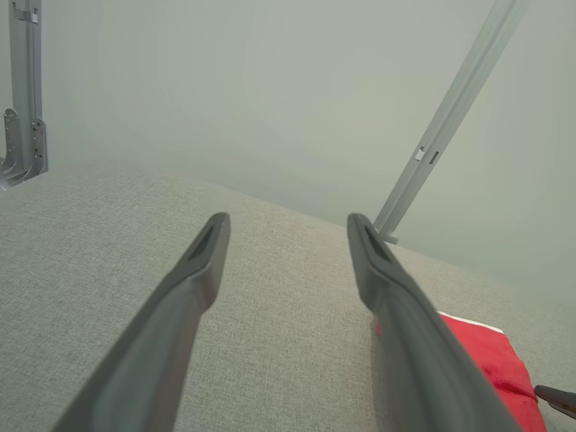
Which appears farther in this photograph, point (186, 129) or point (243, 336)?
point (186, 129)

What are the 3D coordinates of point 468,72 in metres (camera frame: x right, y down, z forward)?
(0.418, -0.332, 0.664)

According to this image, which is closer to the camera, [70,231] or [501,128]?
[70,231]

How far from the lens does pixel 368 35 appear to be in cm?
63.6

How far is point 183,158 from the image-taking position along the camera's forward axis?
0.79 meters

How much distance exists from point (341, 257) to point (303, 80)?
467 mm

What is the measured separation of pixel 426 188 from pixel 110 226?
76.2 centimetres

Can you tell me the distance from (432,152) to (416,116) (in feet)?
0.35

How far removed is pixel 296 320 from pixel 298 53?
23.61 inches

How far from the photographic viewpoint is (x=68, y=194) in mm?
359

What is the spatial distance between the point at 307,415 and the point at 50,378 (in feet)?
0.61

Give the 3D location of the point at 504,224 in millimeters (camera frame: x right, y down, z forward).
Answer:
(623, 23, 846)

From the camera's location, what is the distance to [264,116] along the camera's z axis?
0.73m

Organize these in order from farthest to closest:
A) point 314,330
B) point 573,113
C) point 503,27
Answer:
point 573,113 > point 503,27 > point 314,330

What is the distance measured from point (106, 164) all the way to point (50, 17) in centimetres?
50.3

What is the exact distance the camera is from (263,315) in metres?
0.29

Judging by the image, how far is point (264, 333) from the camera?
27.4 cm

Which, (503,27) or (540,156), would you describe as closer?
(503,27)

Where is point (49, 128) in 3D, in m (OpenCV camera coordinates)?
(-0.663, -0.243, 0.768)

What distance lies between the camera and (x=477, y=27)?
619 millimetres

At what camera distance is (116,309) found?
0.810ft

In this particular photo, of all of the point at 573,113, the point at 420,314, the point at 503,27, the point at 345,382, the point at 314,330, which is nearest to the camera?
the point at 420,314

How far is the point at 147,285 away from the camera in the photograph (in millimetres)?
276
